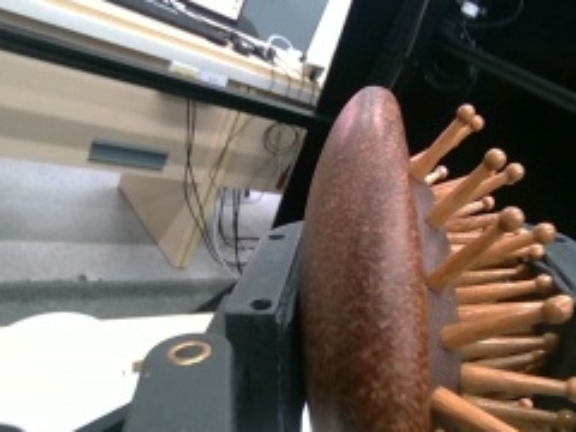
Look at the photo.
From this vantage point, how far off is pixel [262, 135] (feet)? No need to be exact. Digits only.
6
does pixel [265, 210] exceed 10 feet in distance from the camera
True or false?
False.
What distance separates pixel [1, 190] from the camera (feet)? No need to be exact. Digits only.
6
Depth difference? pixel [37, 80] vs. pixel [567, 258]. Report lengths in feet. No need to be exact. Digits only.
4
How much distance separates the camera from pixel [498, 114] (feet)? No need to be exact. Digits only.
4
camera to pixel [418, 42] distance pls
Report lengths in feet. No need to be exact. Digits only.
4
